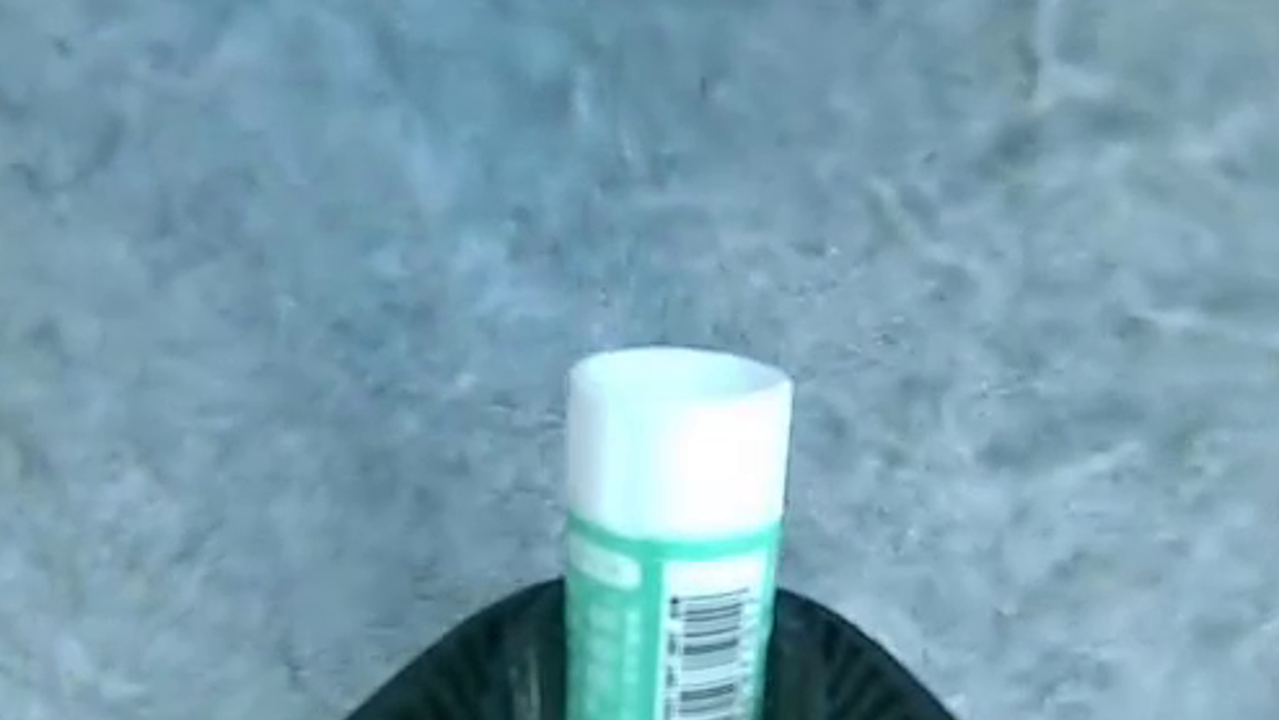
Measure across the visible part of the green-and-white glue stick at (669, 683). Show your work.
Actual span ≈ 1.9 cm
Edge pixels: (570, 681), (759, 685)
Span in pixels = √((759 − 570)² + (685 − 681)²) = 189 px
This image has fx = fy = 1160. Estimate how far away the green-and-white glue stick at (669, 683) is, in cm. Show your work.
Depth = focal length × actual span ÷ span in pixels = 1160 × 1.9 ÷ 189 = 11.7 cm
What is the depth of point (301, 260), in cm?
15.8
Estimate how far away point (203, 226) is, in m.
0.157
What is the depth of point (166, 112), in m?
0.151
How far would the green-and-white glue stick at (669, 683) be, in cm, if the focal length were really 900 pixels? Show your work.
Depth = focal length × actual span ÷ span in pixels = 900 × 1.9 ÷ 189 = 9.0 cm
